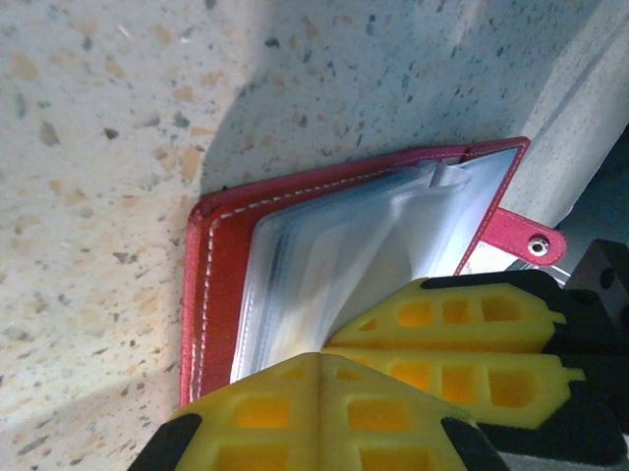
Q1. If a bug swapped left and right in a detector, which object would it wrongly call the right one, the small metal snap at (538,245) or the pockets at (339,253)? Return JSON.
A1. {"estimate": "the pockets"}

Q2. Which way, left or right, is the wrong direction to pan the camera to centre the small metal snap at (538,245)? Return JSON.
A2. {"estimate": "left"}

